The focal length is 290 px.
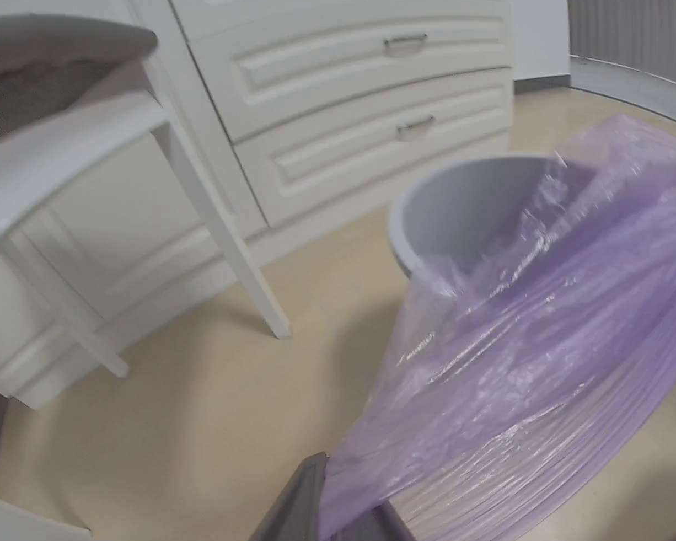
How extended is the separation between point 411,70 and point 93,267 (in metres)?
0.75

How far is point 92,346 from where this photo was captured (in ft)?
1.39

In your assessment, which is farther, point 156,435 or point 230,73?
point 230,73

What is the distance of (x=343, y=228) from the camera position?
2.212ft

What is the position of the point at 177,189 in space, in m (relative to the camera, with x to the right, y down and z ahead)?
(-0.282, -0.150, 0.462)

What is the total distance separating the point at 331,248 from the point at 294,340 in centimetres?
23.9

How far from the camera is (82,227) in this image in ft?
1.30

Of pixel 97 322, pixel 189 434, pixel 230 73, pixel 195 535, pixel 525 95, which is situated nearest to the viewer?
pixel 195 535

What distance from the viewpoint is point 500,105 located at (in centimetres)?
71.3

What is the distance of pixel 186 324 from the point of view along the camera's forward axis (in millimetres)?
552

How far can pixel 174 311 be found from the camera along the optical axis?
57.1 centimetres

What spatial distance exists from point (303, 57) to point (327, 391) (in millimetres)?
555

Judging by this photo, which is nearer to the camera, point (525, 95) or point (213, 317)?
point (213, 317)

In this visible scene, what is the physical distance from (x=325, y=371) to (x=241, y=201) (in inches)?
13.94

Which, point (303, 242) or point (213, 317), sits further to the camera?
point (303, 242)

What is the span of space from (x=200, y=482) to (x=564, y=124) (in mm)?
1629

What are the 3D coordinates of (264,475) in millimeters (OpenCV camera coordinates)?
(-93, 257, 297)

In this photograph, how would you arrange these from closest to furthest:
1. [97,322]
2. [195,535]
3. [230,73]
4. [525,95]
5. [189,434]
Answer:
1. [195,535]
2. [189,434]
3. [230,73]
4. [97,322]
5. [525,95]

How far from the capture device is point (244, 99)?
1.456 ft

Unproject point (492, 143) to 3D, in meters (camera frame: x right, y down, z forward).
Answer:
(0.464, -0.393, 0.781)

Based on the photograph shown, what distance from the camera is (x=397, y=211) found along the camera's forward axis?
0.691ft

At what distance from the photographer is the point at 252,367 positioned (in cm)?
43.3

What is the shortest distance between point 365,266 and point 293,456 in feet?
1.18
